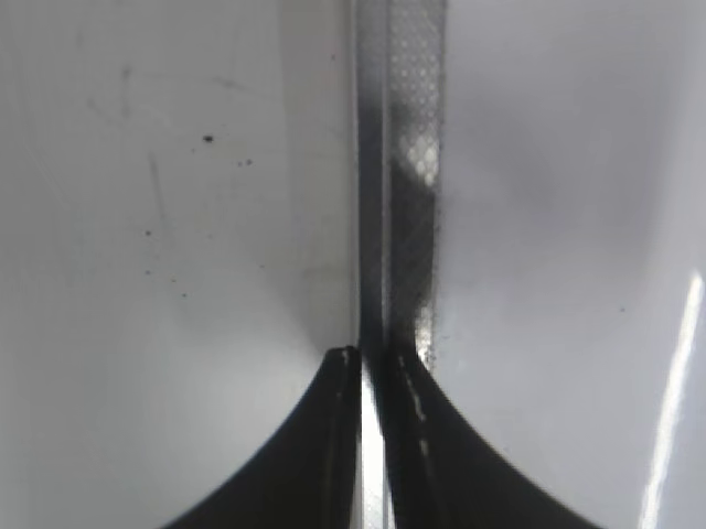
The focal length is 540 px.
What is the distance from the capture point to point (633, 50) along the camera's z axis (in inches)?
4.14

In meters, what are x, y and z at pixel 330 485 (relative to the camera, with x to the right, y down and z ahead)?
(-0.003, 0.031, 0.071)

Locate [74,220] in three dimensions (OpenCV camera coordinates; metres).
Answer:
(-0.057, -0.005, 0.113)

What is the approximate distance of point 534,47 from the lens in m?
0.10

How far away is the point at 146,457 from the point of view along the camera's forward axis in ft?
0.44

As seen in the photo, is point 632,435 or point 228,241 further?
point 632,435

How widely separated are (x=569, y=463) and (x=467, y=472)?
81 mm

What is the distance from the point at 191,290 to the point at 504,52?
81 mm

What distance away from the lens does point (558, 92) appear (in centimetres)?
10.7

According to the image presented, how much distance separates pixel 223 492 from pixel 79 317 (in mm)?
69

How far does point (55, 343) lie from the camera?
0.399 ft

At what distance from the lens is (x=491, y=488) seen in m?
0.07

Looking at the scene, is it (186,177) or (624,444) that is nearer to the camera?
(186,177)

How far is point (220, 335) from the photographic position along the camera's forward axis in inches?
4.85

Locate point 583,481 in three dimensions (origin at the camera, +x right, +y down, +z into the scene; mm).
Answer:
(60, 61, 142)

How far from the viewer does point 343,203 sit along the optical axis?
11.5 cm

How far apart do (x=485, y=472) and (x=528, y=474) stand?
0.08 metres

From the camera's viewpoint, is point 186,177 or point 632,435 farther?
point 632,435

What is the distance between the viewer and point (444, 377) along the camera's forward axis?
0.13 m

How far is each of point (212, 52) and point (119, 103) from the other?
0.02 m

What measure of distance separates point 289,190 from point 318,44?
0.095ft
